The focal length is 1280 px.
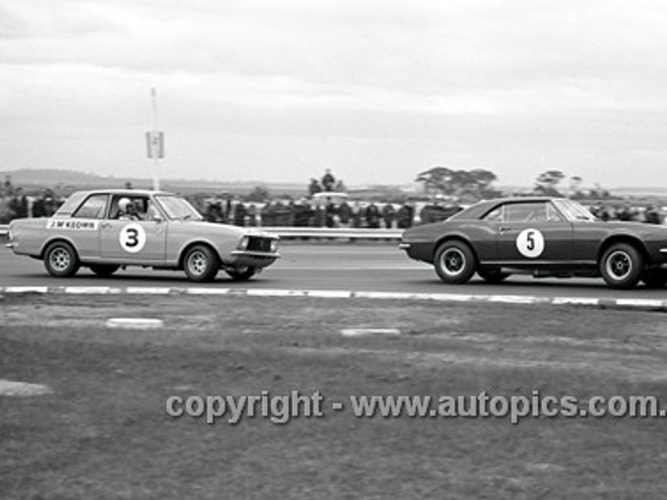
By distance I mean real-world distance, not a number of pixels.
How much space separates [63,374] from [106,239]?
10186 mm

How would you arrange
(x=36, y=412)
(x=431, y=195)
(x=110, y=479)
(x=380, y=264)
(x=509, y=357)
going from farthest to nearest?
(x=431, y=195), (x=380, y=264), (x=509, y=357), (x=36, y=412), (x=110, y=479)

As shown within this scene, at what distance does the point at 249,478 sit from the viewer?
626 centimetres

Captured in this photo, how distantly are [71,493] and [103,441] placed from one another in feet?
2.77

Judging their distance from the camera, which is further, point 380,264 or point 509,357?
point 380,264

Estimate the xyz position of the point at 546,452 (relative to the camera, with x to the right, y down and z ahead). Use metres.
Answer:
(1.12, 1.07, 6.74)

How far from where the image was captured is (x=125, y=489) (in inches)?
240

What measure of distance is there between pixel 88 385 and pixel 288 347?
2.06 meters

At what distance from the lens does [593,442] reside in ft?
22.8

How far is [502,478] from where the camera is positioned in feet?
20.6

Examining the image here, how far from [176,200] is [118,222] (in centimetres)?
100

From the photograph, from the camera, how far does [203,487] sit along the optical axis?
6.11m

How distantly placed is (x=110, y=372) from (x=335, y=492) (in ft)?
9.70

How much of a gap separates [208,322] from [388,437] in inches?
197

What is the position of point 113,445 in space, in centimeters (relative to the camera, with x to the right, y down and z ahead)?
(-116, 103, 677)

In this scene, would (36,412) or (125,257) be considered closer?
(36,412)

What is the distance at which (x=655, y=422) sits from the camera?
7385 mm

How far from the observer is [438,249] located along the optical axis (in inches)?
715

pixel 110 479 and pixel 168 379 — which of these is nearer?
pixel 110 479

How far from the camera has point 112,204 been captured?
743 inches

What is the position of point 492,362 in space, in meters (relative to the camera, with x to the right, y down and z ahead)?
(1.14, 0.81, 9.25)

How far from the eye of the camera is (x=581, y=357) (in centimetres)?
965

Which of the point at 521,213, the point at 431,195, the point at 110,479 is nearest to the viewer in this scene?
the point at 110,479
